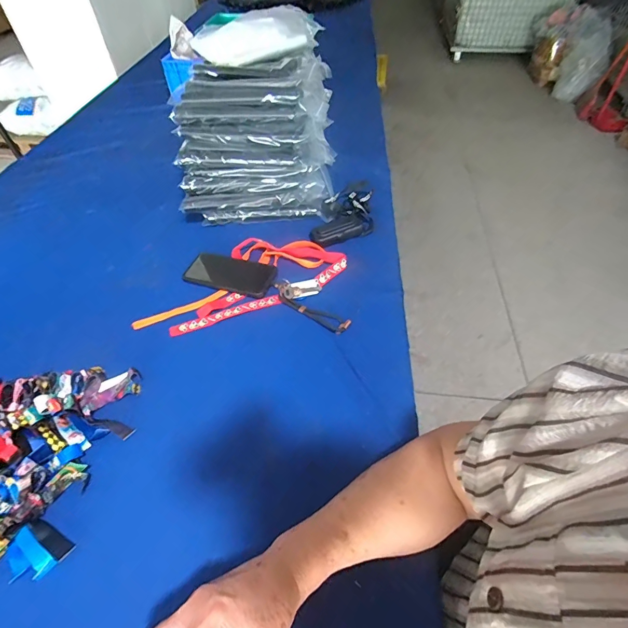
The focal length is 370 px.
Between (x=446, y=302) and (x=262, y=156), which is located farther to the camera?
(x=446, y=302)

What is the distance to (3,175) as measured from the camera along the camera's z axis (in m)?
1.015

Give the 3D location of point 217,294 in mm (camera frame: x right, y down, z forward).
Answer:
(-173, -36, 668)

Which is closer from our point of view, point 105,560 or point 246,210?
point 105,560

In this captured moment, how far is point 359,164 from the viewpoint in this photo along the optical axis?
0.982m

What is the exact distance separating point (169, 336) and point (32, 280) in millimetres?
409

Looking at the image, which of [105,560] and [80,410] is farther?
[80,410]

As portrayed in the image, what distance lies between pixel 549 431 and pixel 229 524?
0.356 metres

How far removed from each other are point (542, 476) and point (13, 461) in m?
0.577

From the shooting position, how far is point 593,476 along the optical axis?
21.5cm

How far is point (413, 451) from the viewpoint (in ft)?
1.354

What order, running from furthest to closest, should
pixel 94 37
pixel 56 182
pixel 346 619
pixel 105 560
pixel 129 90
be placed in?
pixel 94 37, pixel 129 90, pixel 56 182, pixel 105 560, pixel 346 619

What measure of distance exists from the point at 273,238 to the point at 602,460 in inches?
27.79

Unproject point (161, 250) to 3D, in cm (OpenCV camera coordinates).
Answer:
(-31.5, -13.1, 77.0)

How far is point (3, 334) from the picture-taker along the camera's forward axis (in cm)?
68.2

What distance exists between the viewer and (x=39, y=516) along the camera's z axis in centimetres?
43.2

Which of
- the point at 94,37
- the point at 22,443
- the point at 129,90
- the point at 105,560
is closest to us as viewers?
the point at 105,560

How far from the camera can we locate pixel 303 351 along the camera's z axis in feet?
1.901

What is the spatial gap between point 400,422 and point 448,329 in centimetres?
115.3

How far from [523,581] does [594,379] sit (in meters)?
0.134

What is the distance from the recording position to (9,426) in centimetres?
46.5

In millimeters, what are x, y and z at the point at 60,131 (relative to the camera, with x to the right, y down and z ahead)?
(-823, -592, 1207)

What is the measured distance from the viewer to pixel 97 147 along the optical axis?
1.080m
